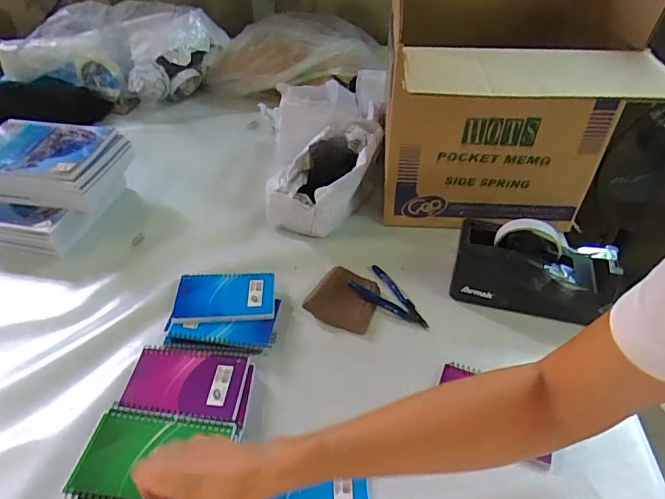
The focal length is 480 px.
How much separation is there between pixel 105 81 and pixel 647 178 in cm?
129.0

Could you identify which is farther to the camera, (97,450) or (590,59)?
(590,59)

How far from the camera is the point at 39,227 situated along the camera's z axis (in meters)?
0.711

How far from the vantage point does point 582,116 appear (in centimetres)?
65.4

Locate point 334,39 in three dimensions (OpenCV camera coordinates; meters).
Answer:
(0.005, -0.500, 1.152)

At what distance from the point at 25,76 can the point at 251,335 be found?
3.151 feet

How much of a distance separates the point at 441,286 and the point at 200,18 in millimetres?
834

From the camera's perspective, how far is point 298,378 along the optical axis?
0.586 m

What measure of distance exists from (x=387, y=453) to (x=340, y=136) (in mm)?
603

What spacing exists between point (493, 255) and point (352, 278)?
0.195 metres

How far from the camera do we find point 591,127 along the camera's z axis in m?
0.660

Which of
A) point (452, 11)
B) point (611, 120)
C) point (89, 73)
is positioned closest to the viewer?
point (611, 120)

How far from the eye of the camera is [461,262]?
632mm

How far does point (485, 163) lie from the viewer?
0.712m

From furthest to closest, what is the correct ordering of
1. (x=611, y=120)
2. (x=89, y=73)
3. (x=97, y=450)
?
1. (x=89, y=73)
2. (x=611, y=120)
3. (x=97, y=450)

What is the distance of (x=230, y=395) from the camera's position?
21.51 inches

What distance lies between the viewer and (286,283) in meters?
0.703

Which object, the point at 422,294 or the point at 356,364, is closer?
the point at 356,364

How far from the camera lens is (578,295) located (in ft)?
2.048

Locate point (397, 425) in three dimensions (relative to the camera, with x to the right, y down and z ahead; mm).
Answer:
(48, 131, 359)

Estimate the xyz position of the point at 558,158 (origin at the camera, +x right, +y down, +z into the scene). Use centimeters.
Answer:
(32.9, -13.2, 70.3)

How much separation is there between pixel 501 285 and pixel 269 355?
319 mm

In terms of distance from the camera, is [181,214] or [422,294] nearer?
[422,294]
